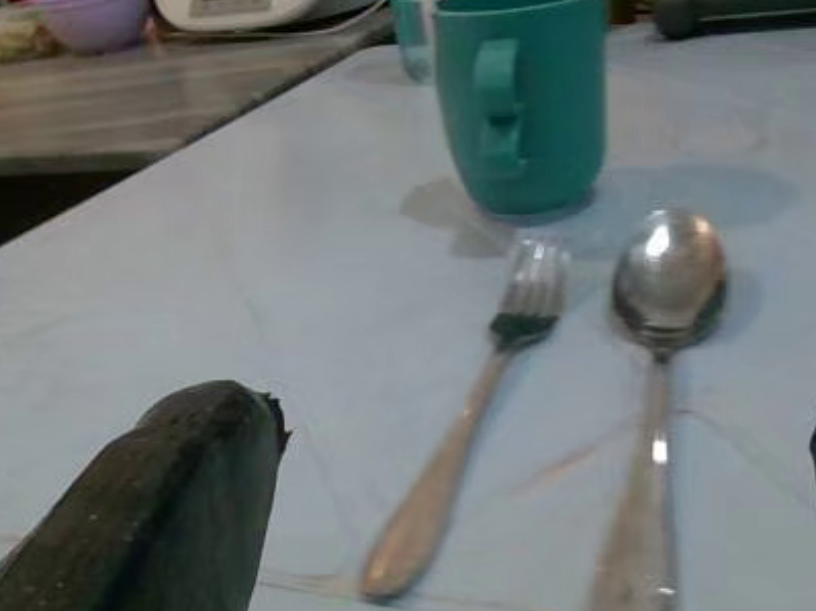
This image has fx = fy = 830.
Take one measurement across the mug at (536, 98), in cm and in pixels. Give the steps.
True span ~ 7.2 cm
Opposite edges: (438, 98), (604, 98)
Apparent span = 604 - 438 = 166 px
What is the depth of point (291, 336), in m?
0.316
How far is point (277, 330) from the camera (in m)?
0.323
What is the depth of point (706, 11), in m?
0.665
